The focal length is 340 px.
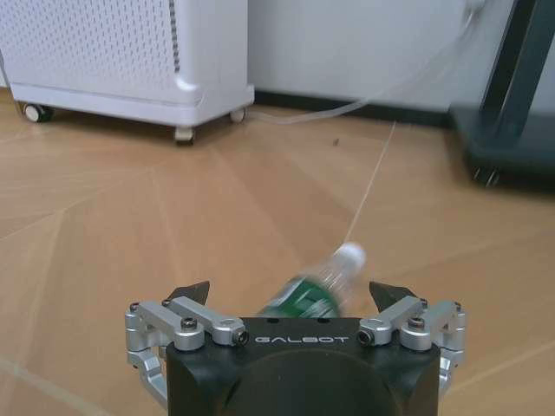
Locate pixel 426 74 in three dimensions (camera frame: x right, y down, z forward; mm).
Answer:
(437, -391, 964)

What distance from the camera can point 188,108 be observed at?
71.2 centimetres

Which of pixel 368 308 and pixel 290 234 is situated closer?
pixel 368 308

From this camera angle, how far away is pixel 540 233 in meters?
0.49

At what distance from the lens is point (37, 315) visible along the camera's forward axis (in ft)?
1.07

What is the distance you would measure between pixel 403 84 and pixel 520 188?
0.50 metres

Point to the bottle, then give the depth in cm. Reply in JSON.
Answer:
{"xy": [316, 290], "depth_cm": 28.7}

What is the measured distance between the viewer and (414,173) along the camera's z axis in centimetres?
69.2

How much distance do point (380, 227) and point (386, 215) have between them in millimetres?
43

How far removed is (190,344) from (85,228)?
41.5 centimetres

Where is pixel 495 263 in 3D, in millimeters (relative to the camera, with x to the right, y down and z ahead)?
(281, 67, 427)

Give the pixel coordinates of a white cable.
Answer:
[336, 112]

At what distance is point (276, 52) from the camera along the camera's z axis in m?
1.10

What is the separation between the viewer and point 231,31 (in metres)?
0.79

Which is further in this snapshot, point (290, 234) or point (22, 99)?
point (22, 99)

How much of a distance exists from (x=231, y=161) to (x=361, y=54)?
586 millimetres

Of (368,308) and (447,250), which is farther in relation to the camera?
(447,250)

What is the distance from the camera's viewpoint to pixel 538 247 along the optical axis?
0.46 meters

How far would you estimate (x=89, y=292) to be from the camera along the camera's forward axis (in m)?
0.36
